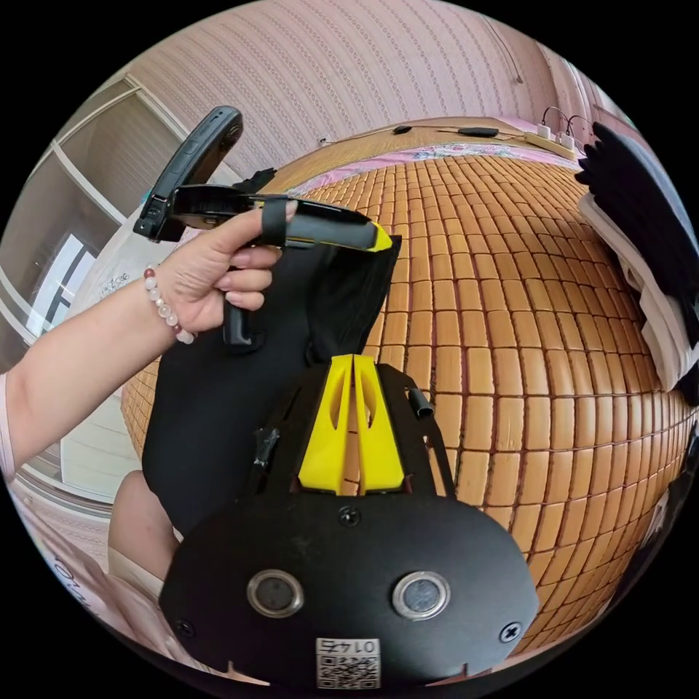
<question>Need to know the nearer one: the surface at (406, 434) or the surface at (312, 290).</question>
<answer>the surface at (406, 434)</answer>
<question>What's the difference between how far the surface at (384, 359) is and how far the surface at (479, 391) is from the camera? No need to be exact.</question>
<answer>4 centimetres</answer>
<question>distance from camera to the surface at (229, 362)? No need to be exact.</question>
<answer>23 centimetres</answer>
